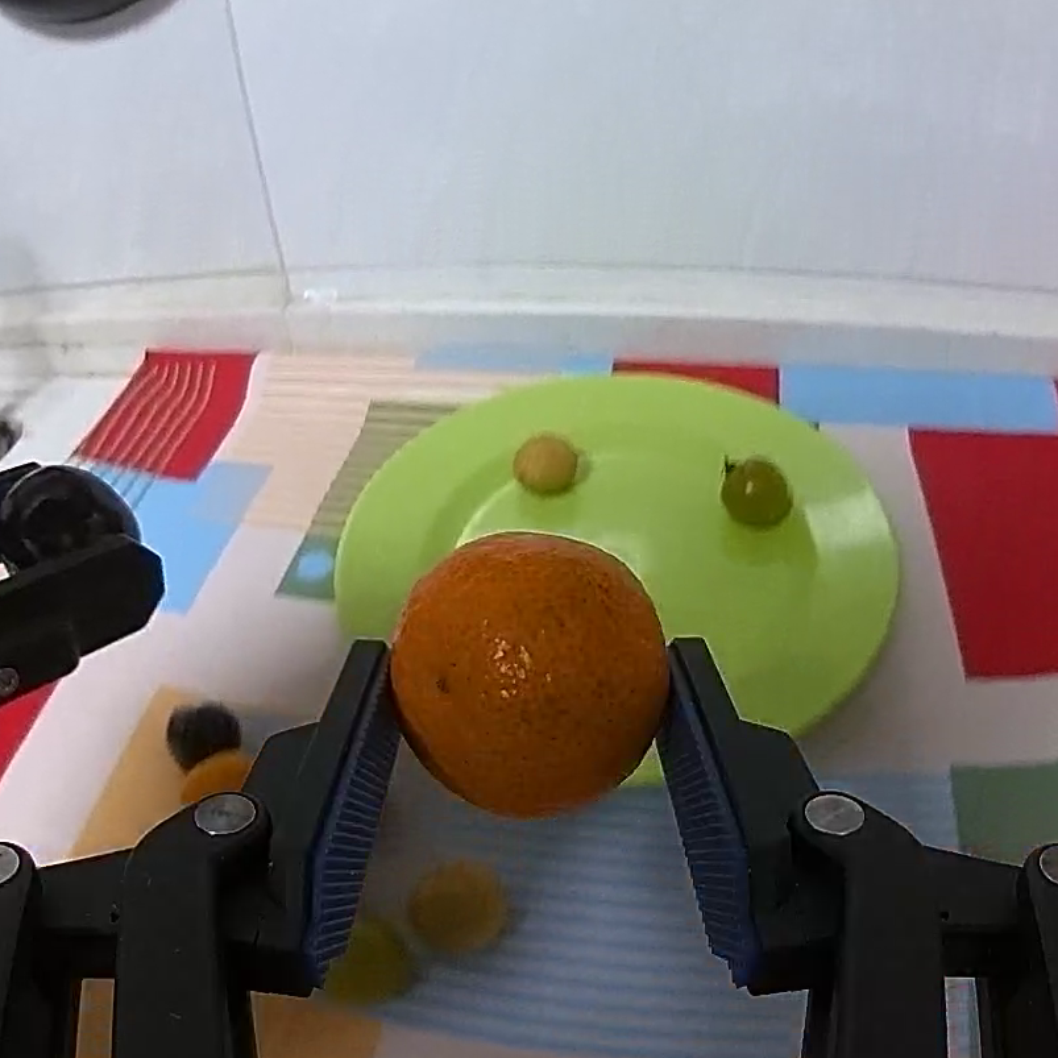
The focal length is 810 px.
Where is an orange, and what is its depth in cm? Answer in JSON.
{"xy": [526, 651], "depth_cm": 10.0}
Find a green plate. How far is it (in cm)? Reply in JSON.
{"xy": [789, 604], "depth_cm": 28.7}
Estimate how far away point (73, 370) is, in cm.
50.0
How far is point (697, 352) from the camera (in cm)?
40.8
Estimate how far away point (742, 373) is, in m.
0.400
